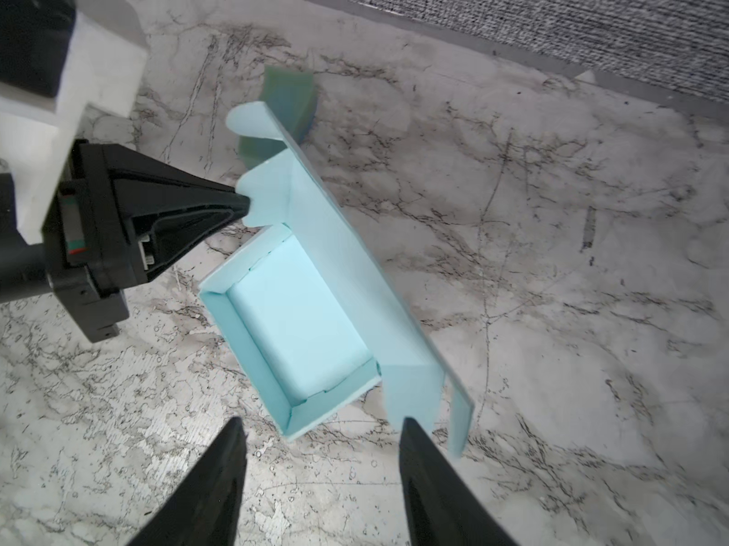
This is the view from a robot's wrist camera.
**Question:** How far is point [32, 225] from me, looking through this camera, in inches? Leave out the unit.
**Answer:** 4.2

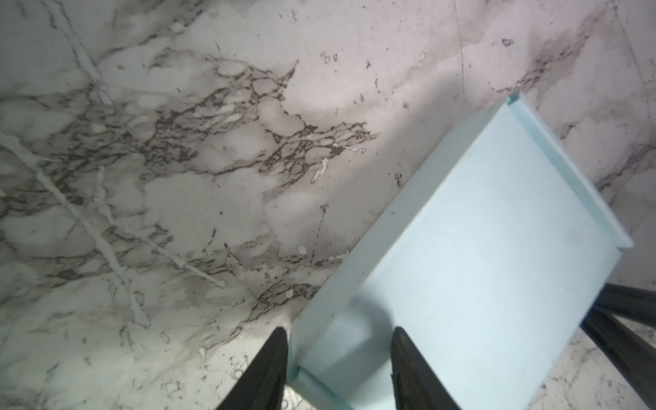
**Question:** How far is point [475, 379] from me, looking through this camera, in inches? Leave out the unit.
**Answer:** 4.0

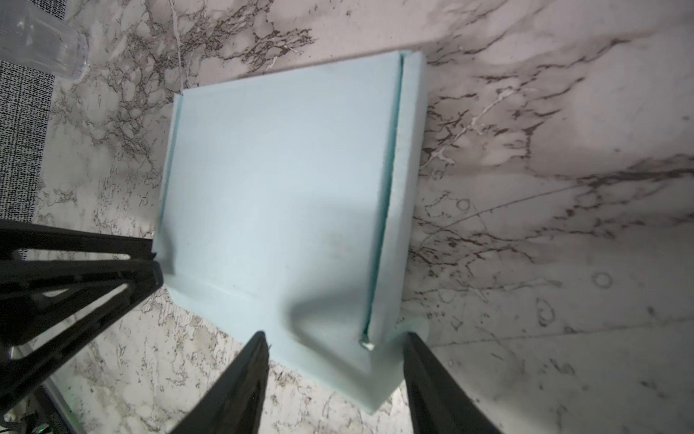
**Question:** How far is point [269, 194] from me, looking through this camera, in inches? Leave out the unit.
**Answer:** 4.4

